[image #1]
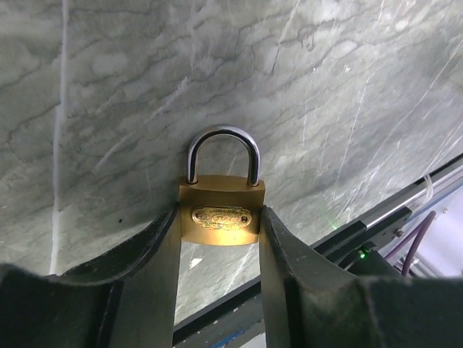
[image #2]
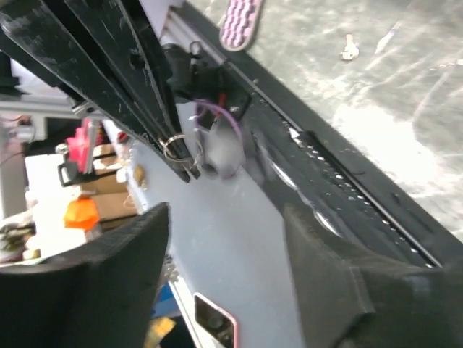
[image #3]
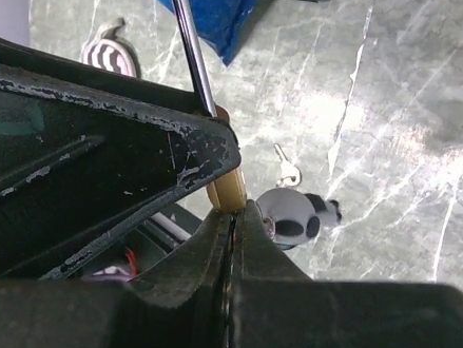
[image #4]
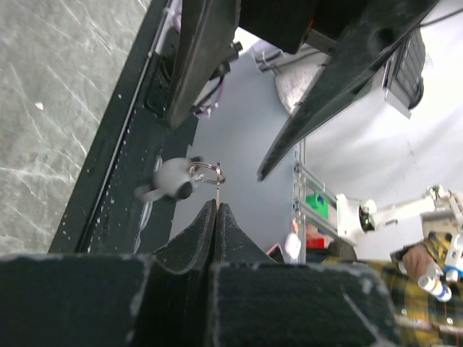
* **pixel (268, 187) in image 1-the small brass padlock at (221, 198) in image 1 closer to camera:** the small brass padlock at (221, 198) in image 1
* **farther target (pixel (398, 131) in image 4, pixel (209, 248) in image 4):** pixel (398, 131) in image 4
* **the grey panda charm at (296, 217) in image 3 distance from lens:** 165 millimeters
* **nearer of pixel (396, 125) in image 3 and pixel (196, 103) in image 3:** pixel (196, 103) in image 3
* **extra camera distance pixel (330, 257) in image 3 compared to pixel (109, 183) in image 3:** 198 millimeters
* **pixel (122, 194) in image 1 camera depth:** 128 millimeters
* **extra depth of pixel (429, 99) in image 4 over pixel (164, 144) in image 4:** 569 millimeters
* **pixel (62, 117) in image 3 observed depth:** 98 millimeters
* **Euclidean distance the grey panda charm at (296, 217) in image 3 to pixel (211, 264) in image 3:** 83 millimeters
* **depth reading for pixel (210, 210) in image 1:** 137 millimeters
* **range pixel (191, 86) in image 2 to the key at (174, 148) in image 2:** 339 millimeters
